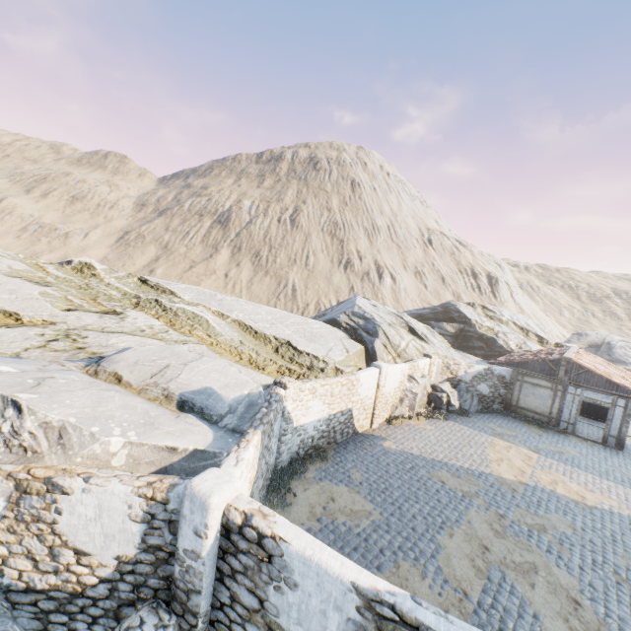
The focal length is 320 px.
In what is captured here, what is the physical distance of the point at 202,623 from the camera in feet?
16.4

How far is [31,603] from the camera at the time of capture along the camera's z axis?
17.6 ft

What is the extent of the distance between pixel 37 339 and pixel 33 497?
6.20m

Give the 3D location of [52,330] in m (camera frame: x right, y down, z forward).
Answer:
(-8.44, 0.49, 10.13)

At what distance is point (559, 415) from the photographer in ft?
63.0

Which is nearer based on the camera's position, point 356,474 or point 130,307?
point 356,474

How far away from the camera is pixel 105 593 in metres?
5.31

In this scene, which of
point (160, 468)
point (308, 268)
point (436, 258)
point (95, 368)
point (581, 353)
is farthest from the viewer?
point (436, 258)

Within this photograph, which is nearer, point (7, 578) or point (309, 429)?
point (7, 578)

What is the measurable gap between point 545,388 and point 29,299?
26.3 m

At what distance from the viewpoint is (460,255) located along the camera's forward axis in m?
68.2

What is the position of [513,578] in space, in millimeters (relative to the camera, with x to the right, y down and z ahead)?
(5042, 6702, 8047)

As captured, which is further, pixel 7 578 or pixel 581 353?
pixel 581 353

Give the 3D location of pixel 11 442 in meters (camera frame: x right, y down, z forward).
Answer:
(-5.12, 2.13, 5.31)

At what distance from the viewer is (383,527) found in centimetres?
912

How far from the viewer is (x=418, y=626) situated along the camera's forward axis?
145 inches

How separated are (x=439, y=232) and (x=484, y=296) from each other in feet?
70.9

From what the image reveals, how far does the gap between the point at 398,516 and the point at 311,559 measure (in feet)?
21.8

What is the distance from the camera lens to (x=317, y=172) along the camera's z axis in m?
76.2

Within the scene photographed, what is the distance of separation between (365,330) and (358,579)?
17.8m

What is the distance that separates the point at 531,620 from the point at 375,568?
3465 mm

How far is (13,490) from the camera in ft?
17.0

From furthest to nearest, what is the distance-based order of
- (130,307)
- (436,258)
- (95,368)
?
(436,258), (130,307), (95,368)
